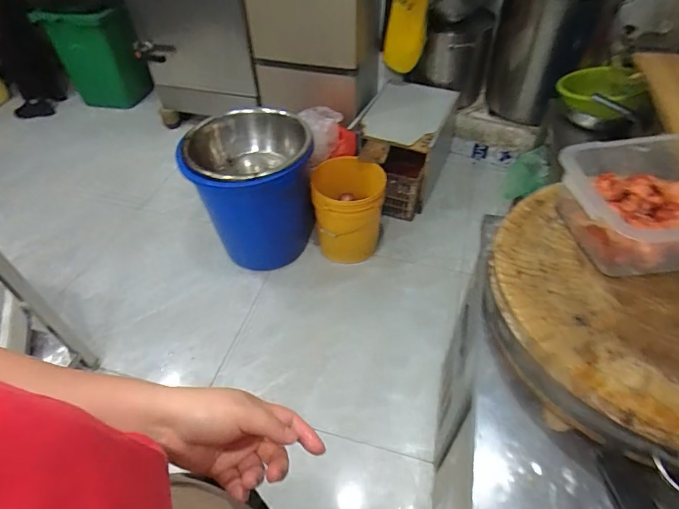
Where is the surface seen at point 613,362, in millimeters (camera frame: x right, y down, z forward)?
(334, 132, 505)

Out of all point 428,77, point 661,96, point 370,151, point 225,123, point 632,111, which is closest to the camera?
point 661,96

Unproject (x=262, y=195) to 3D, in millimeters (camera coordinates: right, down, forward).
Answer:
(-276, -213, 1505)

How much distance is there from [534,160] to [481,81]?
0.898 metres

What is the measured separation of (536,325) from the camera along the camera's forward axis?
556mm

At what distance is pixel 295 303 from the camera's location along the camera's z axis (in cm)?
179.7

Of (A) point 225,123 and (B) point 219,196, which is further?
(A) point 225,123

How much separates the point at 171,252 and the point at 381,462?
4.387 ft

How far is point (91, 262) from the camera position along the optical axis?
1955mm

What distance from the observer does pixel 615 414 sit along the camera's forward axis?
481mm

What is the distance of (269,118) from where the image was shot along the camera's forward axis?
5.812 feet

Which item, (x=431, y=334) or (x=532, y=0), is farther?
(x=532, y=0)

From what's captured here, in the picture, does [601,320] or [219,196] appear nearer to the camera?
[601,320]

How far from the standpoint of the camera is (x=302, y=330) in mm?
1707

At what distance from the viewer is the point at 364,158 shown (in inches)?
74.36

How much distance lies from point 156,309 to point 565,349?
1674 millimetres

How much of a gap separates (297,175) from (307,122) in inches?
9.93

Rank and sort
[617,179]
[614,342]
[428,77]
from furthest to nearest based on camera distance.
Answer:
1. [428,77]
2. [617,179]
3. [614,342]

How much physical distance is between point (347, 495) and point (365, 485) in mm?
63

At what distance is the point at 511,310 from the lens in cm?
57.7

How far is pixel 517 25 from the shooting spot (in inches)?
83.16

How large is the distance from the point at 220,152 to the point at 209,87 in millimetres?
977

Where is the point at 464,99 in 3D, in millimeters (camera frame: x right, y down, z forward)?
(722, -899, 2413)
